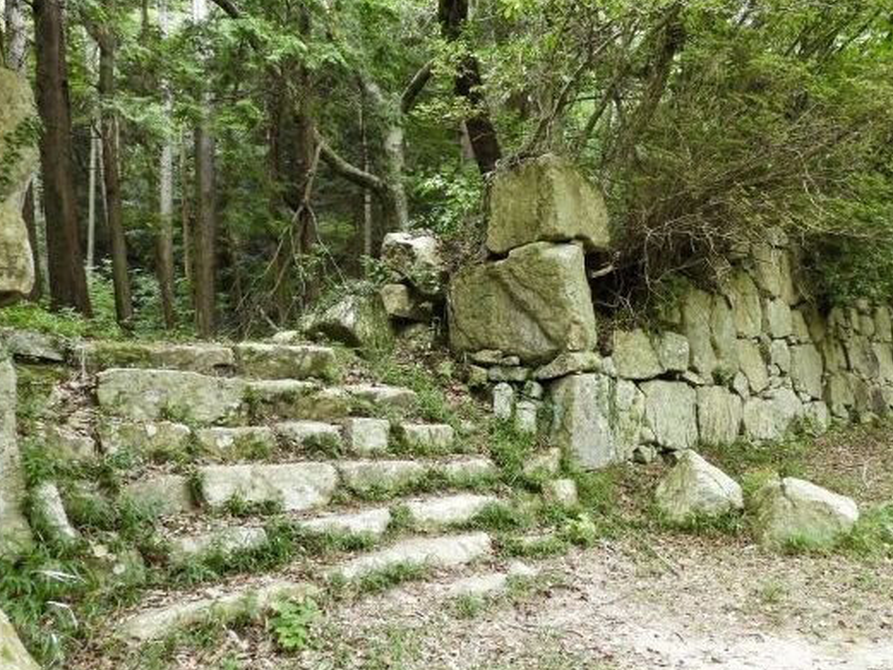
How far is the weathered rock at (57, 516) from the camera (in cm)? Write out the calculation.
Endpoints: (41, 482), (69, 543)
Actual size ~ 32.4 cm
Apparent size = sqrt((69 - 41)**2 + (543 - 482)**2) = 67 px
Focal length ~ 690 px
Distance from the camera = focal length * actual size / apparent size = 690 * 32.4 / 67 = 333.7 cm
